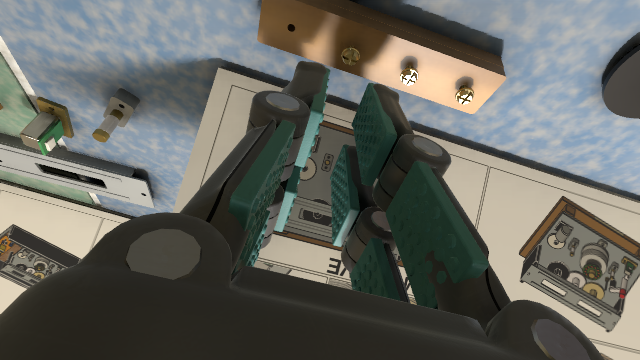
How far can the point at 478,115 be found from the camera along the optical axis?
0.18 metres

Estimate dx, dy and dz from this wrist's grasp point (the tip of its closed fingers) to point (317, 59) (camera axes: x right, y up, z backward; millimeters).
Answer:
(-5, 43, -21)

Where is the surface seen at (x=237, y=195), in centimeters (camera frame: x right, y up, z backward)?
(-1.4, -0.3, -5.2)

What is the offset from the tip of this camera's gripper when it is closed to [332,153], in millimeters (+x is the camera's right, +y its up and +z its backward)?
(3, 2, -53)

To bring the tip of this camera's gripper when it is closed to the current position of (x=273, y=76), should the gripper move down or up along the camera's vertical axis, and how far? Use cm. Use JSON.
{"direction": "up", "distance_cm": 4.5}

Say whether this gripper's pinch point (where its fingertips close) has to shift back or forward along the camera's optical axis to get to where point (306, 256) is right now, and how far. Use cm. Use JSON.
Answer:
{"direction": "forward", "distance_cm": 4.7}

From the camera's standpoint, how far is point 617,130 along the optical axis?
0.18 m

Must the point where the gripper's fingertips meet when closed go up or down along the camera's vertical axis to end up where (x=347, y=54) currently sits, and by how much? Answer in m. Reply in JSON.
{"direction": "up", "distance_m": 0.040}

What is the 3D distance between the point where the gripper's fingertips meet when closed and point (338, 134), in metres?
0.06

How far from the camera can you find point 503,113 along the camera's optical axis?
177 mm

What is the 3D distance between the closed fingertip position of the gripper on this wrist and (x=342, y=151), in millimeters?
16

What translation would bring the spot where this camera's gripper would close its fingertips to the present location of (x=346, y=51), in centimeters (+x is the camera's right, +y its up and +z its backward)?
(0.8, 4.2, -0.8)

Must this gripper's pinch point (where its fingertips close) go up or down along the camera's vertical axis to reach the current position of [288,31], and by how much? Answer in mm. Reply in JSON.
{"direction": "up", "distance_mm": 52}

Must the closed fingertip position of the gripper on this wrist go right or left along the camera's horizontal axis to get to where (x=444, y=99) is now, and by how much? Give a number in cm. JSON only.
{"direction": "right", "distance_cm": 5.7}

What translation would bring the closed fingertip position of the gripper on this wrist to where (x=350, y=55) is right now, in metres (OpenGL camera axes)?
(0.009, 0.040, -0.008)

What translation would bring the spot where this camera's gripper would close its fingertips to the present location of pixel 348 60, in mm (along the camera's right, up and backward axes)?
(9, 40, -12)

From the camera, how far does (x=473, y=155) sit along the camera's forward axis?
19.5 cm
